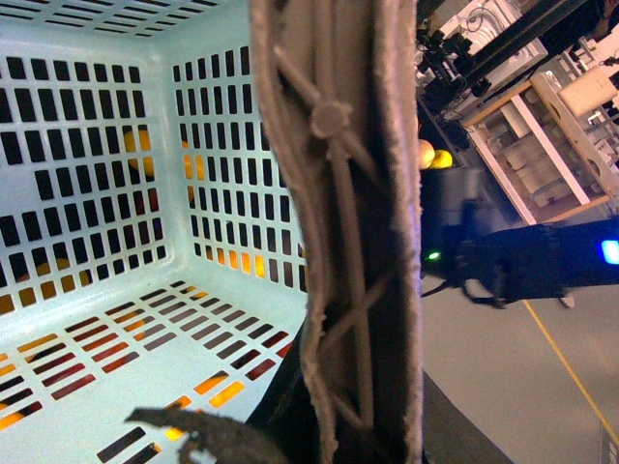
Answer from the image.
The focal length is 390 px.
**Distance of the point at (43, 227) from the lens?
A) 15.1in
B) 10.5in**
B) 10.5in

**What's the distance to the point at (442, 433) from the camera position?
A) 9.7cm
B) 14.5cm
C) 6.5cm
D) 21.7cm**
C) 6.5cm

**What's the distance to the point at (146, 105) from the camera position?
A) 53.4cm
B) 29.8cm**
B) 29.8cm

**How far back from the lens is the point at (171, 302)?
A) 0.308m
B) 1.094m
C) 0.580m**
A) 0.308m

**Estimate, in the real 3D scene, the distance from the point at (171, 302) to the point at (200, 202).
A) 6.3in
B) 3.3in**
B) 3.3in

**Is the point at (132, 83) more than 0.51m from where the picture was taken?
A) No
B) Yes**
A) No

